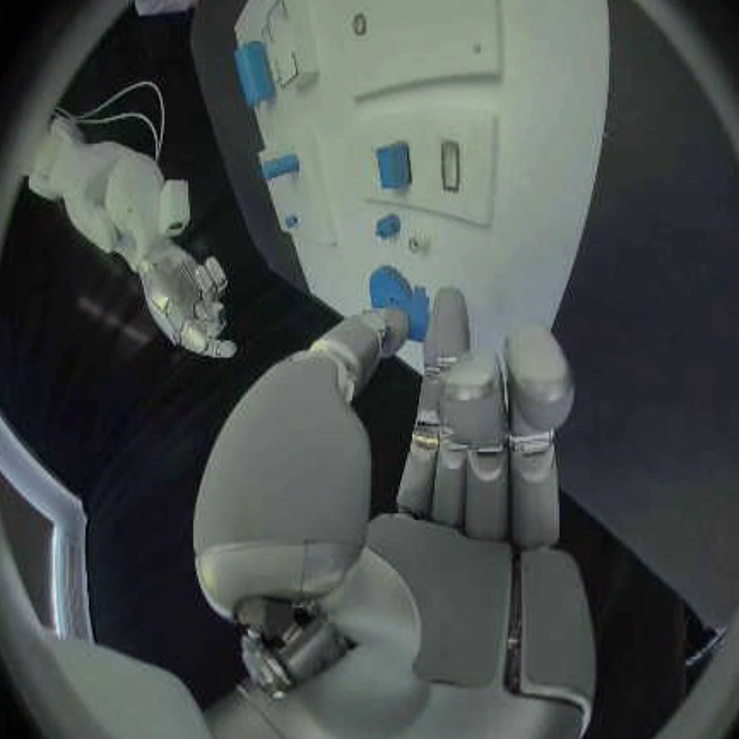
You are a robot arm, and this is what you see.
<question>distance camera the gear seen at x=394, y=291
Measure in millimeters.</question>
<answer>214</answer>
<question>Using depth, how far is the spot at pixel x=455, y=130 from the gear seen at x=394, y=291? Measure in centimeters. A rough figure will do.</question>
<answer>13</answer>
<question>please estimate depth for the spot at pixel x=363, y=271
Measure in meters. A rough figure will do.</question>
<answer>0.26</answer>
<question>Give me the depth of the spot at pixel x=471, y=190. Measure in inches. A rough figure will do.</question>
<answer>4</answer>
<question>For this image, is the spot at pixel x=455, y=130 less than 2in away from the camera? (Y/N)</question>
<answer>N</answer>
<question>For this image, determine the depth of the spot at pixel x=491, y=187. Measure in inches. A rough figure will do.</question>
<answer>4</answer>
